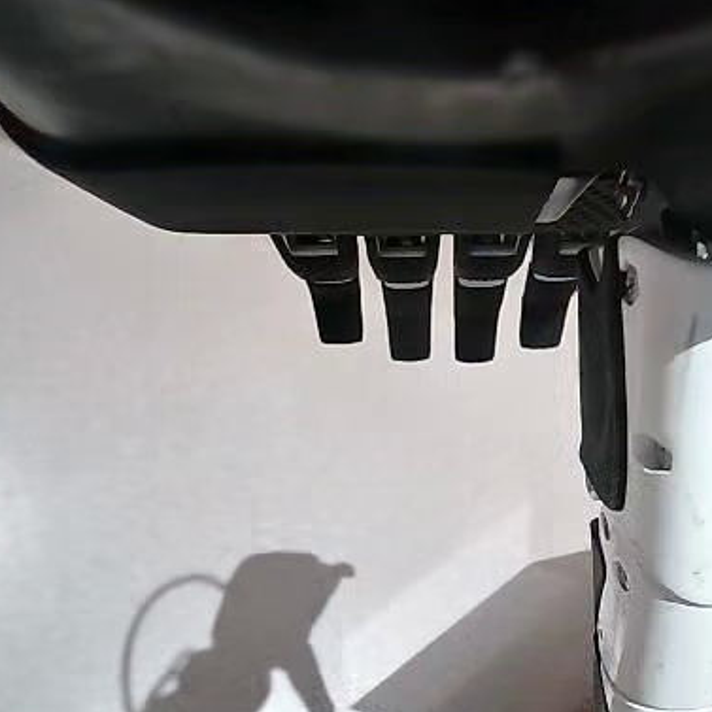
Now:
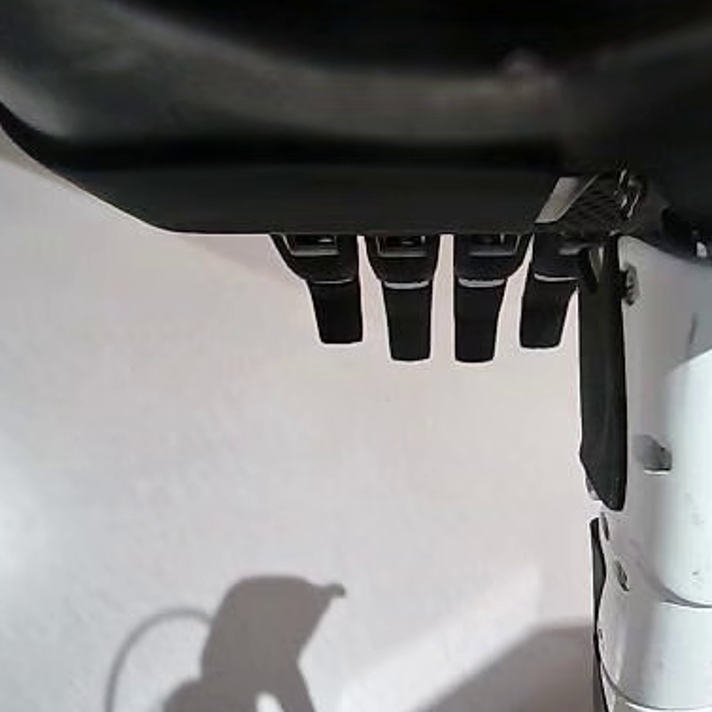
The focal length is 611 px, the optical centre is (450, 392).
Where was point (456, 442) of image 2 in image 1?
[441, 390]
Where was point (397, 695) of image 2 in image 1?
[399, 638]
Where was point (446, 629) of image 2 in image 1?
[444, 572]
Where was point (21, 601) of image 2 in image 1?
[14, 573]
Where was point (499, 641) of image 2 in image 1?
[496, 579]
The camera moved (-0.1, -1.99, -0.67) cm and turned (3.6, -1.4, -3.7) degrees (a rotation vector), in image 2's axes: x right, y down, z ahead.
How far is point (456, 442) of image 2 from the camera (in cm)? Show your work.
Match in image 1: (441, 390)
Lens distortion: small
Corrected for the turn = (441, 390) rotated by (-3.6, 1.4, 3.7) degrees = (455, 428)
Shift in y = 428 - 442 = -14 px
Pixels from centre = 428 - 392 = 36 px
Depth = (focal length * move down - pixels from centre * move ahead) / shift = (611 * (-1.99) - 36 * (-0.67)) / (-14) = (-1215.89 - (-24.12)) / (-14) = -1191.77 / (-14) = 85.1 cm
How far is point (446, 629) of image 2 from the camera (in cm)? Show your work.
Match in image 1: (444, 572)
Lens distortion: small
Corrected for the turn = (444, 572) rotated by (-3.6, 1.4, 3.7) degrees = (446, 614)
Shift in y = 614 - 629 = -15 px
Pixels from centre = 614 - 392 = 222 px
Depth = (focal length * move down - pixels from centre * move ahead) / shift = (611 * (-1.99) - 222 * (-0.67)) / (-15) = (-1215.89 - (-148.74)) / (-15) = -1067.15 / (-15) = 71.1 cm
